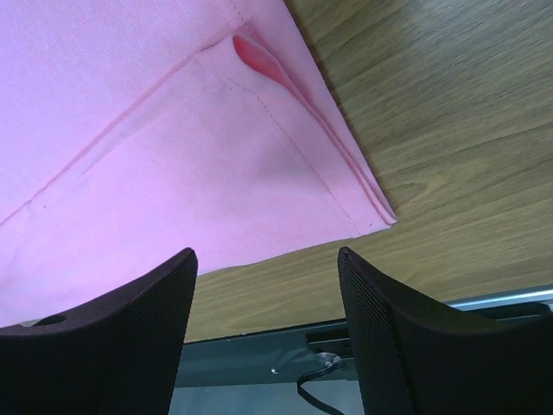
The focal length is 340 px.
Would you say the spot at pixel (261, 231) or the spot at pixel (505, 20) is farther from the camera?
spot at pixel (261, 231)
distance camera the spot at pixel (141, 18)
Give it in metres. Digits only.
0.135
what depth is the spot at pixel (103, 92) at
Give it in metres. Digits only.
0.163
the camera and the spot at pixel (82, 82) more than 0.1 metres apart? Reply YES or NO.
YES.
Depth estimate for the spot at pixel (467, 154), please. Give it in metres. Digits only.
0.156
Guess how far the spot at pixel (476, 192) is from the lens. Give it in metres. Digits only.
0.171
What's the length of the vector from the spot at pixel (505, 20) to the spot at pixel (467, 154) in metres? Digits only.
0.057
